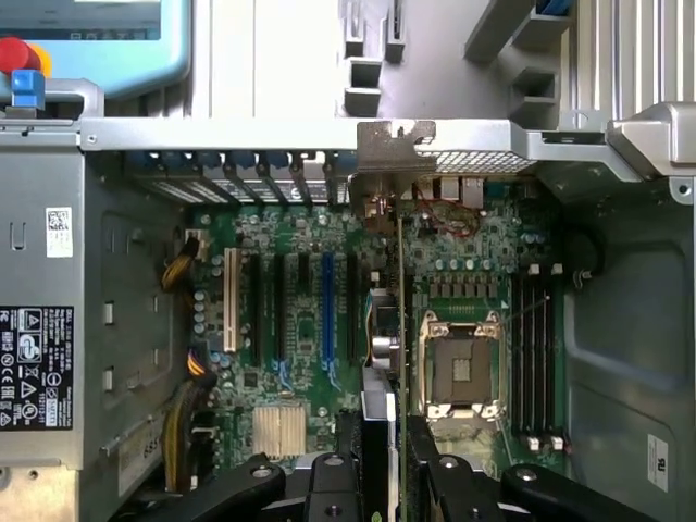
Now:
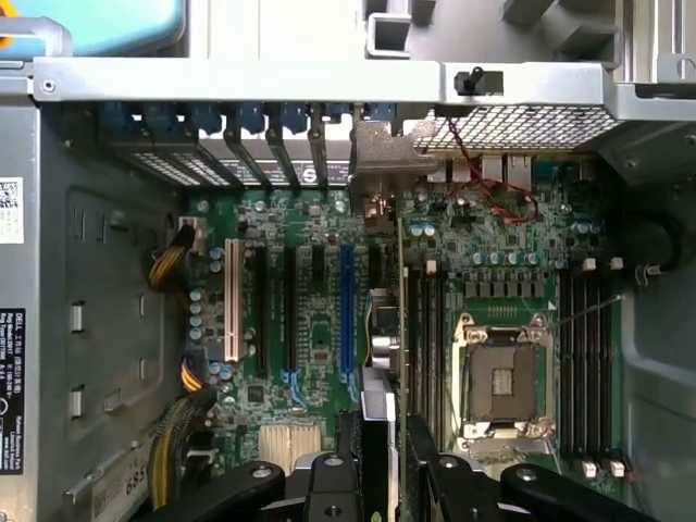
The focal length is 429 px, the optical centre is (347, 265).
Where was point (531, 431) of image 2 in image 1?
[485, 411]
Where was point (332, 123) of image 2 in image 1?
[308, 159]
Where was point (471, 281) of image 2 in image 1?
[435, 283]
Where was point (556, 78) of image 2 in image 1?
[480, 131]
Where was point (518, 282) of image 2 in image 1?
[475, 284]
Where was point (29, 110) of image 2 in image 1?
[77, 157]
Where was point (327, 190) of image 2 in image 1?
[312, 206]
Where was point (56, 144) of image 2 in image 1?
[94, 179]
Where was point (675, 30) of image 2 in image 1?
[613, 67]
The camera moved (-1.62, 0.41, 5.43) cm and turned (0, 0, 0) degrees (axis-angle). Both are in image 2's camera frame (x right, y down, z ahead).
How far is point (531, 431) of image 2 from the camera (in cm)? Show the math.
Match in image 1: (485, 411)
Lens distortion: small
With the camera's turn undone = (485, 411) rotated by (0, 0, 0) degrees = (485, 411)
Parallax in x = 485 - 531 = -46 px
Pixels from centre = 485 - 347 = 138 px
Depth = (focal length × move right - pixels from centre × move ahead) / parallax = (429 × (-1.62) - 138 × 5.43) / (-46) = (-694.98 - 749.34) / (-46) = -1444.32 / (-46) = 31.4 cm
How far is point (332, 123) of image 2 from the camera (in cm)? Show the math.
Match in image 1: (308, 159)
Lens distortion: small
With the camera's turn undone = (308, 159) rotated by (0, 0, 0) degrees = (308, 159)
Parallax in y = 159 - 123 = 36 px
Pixels from centre = 159 - 265 = -106 px
Depth = (focal length × move down - pixels from centre × move ahead) / parallax = (429 × 0.41 - (-106) × 5.43) / 36 = (175.89 - (-575.58)) / 36 = 751.47 / 36 = 20.9 cm
